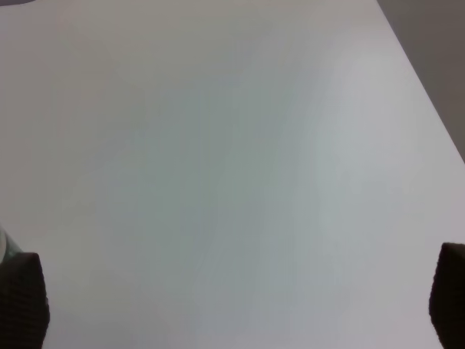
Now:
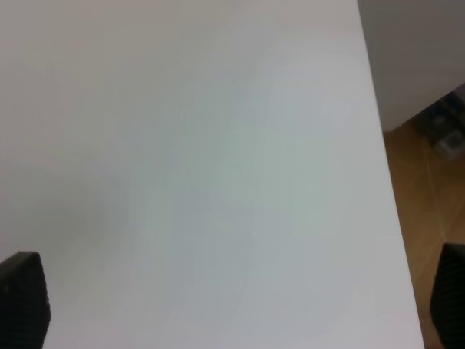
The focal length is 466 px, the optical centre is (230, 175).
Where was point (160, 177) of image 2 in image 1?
[245, 111]
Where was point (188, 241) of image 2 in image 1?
[268, 141]
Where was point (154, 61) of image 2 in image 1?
[233, 55]
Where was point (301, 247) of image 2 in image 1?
[351, 141]
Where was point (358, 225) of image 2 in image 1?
[393, 127]
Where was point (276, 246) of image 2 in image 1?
[331, 141]
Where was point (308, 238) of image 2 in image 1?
[354, 135]
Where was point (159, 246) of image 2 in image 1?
[250, 145]
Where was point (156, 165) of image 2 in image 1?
[241, 105]
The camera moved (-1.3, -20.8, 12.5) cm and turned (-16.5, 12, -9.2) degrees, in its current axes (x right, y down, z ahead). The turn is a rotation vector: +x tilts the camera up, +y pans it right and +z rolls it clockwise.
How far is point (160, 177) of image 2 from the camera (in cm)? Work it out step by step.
Same point in image 1: (245, 111)
Lens distortion: small
Without the rotation = (245, 111) rotated by (16.5, -12, 9.2) degrees = (166, -42)
Disparity in y = -42 - 177 = -219 px
Pixels from centre = -42 - 175 = -217 px
Depth = (focal length · move down - pixels from centre · move ahead) / disparity = (466 · (-20.8) - (-217) · 12.5) / (-219) = (-9692.8 - (-2712.5)) / (-219) = -6980.3 / (-219) = 31.9 cm
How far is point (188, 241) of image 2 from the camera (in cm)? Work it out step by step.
Same point in image 1: (268, 141)
Lens distortion: small
Without the rotation = (268, 141) rotated by (16.5, -12, 9.2) degrees = (186, -2)
Disparity in y = -2 - 241 = -243 px
Pixels from centre = -2 - 175 = -177 px
Depth = (focal length · move down - pixels from centre · move ahead) / disparity = (466 · (-20.8) - (-177) · 12.5) / (-243) = (-9692.8 - (-2212.5)) / (-243) = -7480.3 / (-243) = 30.8 cm
